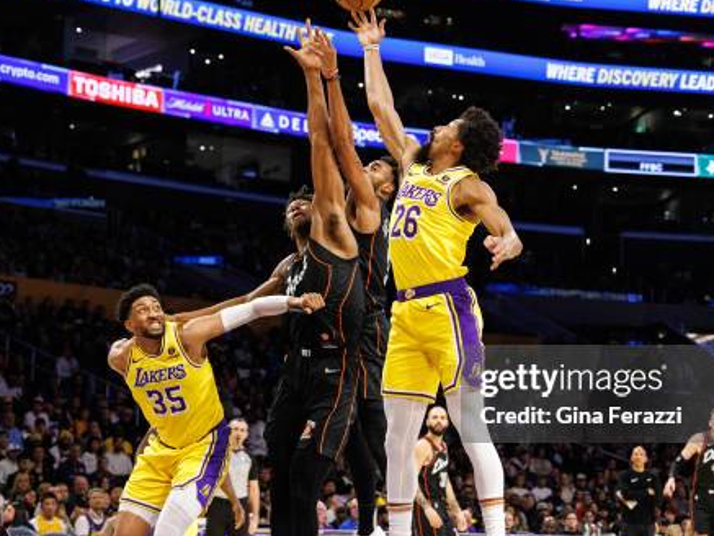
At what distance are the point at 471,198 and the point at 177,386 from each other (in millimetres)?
2575

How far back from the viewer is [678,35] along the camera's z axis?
46.7 metres

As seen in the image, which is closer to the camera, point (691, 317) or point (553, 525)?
point (553, 525)

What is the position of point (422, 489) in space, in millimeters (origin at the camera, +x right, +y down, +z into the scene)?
(708, 2399, 14256)

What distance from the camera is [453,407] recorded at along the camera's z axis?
24.6 ft

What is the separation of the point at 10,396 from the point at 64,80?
14.3m

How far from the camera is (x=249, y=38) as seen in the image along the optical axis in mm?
38331

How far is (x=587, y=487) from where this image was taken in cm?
2580

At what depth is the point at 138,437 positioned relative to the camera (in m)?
21.8

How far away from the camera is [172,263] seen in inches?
1372

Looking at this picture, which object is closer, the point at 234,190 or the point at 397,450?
the point at 397,450

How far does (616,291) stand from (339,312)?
3583cm

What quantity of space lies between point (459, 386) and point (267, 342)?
2233 cm

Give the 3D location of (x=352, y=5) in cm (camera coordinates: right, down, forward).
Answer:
(-3, -157, 789)

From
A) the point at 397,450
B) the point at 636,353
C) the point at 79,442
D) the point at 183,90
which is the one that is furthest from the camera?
the point at 183,90

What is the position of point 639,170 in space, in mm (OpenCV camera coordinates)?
(9374, -3224, 43661)

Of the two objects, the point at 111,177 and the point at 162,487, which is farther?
the point at 111,177

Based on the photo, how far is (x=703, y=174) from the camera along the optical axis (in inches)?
1744

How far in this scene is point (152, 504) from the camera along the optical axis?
8896 millimetres

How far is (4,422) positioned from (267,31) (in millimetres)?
20979

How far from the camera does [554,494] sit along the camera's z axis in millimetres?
25149

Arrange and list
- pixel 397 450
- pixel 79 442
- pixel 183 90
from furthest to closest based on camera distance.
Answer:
pixel 183 90 > pixel 79 442 > pixel 397 450

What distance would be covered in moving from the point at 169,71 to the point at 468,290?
36.1 metres
